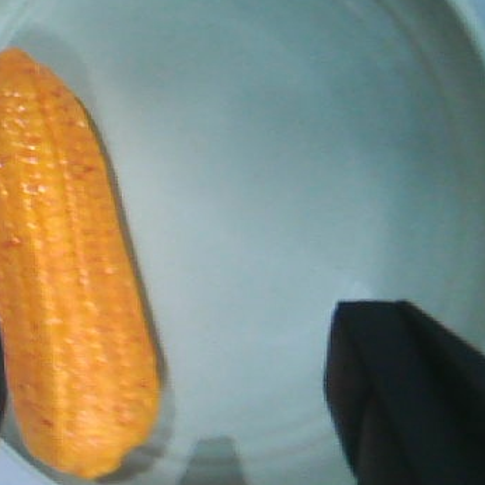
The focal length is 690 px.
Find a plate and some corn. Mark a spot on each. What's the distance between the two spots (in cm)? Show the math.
Plate: at (309, 131), depth ≈ 19.8 cm
Corn: at (62, 271), depth ≈ 19.9 cm
Offset across the image ≈ 8.2 cm
Depth offset = 19.9 - 19.8 = 0.1 cm
Total distance = sqrt(offset across the image^2 + depth offset^2) = sqrt(8.2^2 + 0.1^2) = 8.2 cm
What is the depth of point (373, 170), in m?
0.190
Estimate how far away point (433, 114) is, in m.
0.177
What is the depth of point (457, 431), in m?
0.084
